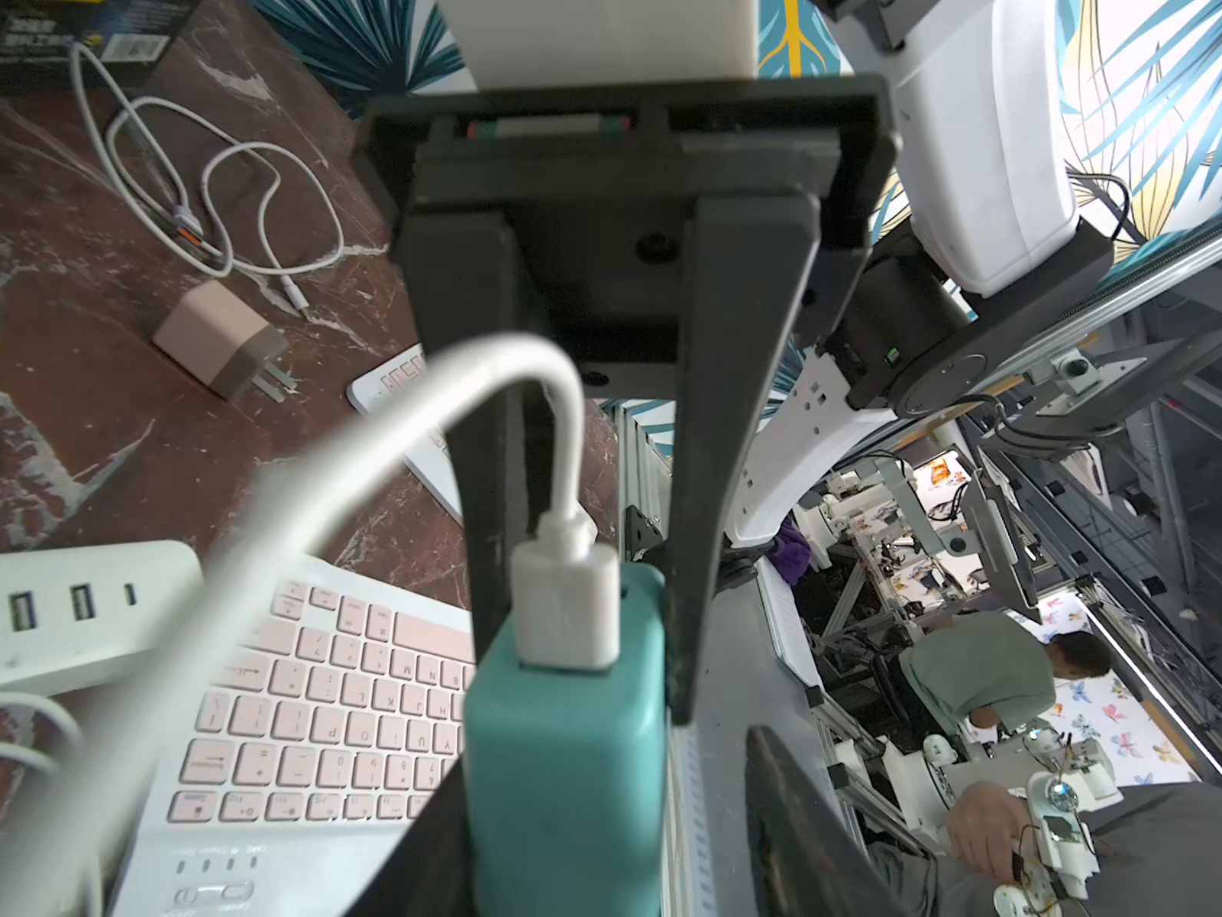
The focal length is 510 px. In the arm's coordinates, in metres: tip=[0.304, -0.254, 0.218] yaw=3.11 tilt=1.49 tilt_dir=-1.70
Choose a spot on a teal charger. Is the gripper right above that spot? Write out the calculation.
Teal charger: pixel (566, 763)
Going straight down, the gripper lands: below the picture
Offset right in the picture ≈ -0.028 m
Offset up in the picture ≈ -0.018 m, ignoring height (the point only appears above the landing spot because of the viewpoint)
Picture right, in the arm's axes = (cos(yaw), sin(yaw)) = (cos(3.11), sin(3.11)) = (-1.000, 0.032)
Picture up, in the arm's axes = (-sin(yaw), cos(yaw)) = (-0.032, -1.000)
Move = offset right × picture right + offset up × picture up = -0.028 × (-1.000, 0.032) + (-0.018) × (-0.032, -1.000) = (0.029, 0.017) m
Goal = tip + move = (0.304, -0.254) + (0.029, 0.017) = (0.333, -0.237) m
Length of the move = √(0.029² + 0.017²) = 0.034 m
Lined up (within 0.02 m)? 0.034 ≥ 0.02, so no
